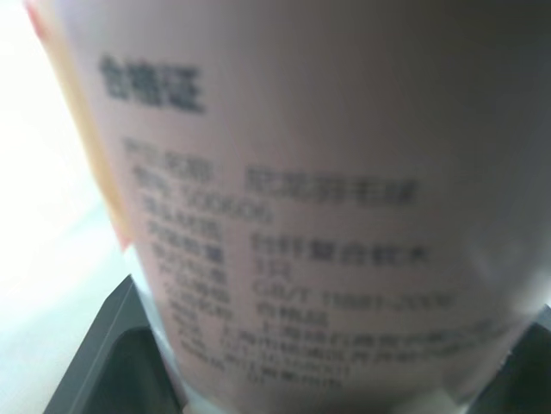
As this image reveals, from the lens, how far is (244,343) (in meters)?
0.060

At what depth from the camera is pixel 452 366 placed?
6.1 cm

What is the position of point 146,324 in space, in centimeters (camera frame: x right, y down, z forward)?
(-2.5, 2.3, 6.4)

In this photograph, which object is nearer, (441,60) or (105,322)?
(441,60)

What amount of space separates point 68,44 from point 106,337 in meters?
0.048

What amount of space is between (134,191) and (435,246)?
45 millimetres

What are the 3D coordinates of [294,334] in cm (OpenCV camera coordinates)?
(0.3, 2.1, 5.6)

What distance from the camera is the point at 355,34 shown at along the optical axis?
35mm

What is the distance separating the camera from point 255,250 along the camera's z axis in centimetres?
4.9

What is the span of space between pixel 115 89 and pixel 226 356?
49 mm

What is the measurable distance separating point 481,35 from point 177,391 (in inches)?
3.06

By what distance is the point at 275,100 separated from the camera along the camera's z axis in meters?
0.039

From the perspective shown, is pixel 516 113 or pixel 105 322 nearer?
pixel 516 113

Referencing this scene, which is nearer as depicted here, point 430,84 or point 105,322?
point 430,84

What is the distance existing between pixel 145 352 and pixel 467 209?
0.061m

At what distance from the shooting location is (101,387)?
2.23 inches

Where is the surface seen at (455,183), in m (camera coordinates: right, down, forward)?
(0.022, -0.003, 0.042)

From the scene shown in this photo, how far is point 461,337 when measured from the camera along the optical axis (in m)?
0.057

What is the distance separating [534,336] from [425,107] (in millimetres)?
51

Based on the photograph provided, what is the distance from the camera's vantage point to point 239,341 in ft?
0.198

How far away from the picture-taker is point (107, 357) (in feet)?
0.193
